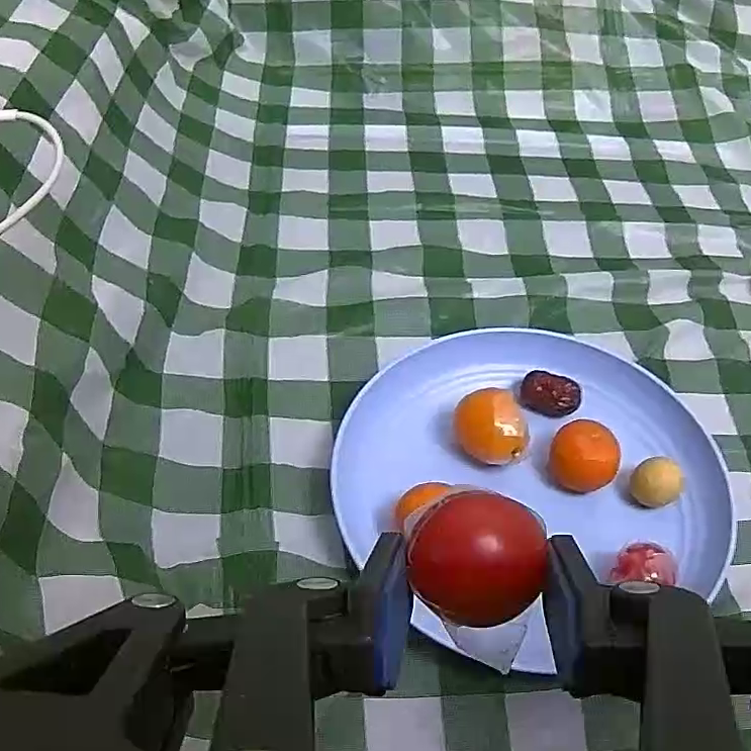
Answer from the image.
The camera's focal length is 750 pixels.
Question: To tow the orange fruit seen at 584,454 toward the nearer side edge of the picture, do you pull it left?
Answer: no

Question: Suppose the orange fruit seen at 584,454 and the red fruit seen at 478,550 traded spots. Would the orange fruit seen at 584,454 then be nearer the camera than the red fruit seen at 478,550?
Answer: yes

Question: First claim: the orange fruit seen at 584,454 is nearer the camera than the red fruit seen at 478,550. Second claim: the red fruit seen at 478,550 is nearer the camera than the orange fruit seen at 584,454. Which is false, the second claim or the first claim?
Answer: the first claim

